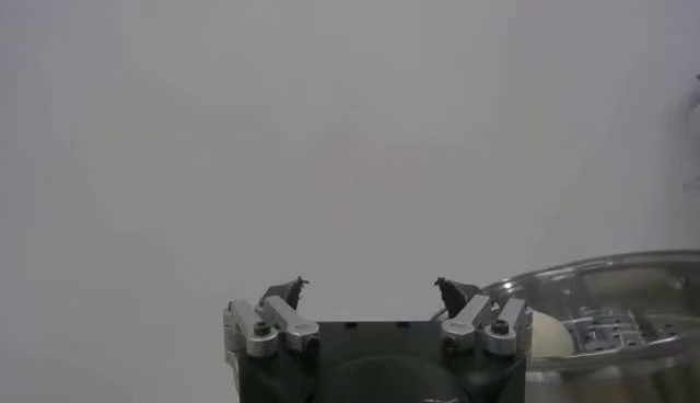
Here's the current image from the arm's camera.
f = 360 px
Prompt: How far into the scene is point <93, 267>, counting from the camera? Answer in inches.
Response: The depth is 24.9 inches.

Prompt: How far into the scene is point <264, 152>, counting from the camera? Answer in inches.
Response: The depth is 26.8 inches.

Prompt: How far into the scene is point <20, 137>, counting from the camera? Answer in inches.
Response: The depth is 24.5 inches.

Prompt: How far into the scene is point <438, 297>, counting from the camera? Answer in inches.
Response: The depth is 27.1 inches.

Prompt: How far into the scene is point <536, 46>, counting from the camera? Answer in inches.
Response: The depth is 31.4 inches.

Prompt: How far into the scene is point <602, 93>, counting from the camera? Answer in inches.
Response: The depth is 32.8 inches.

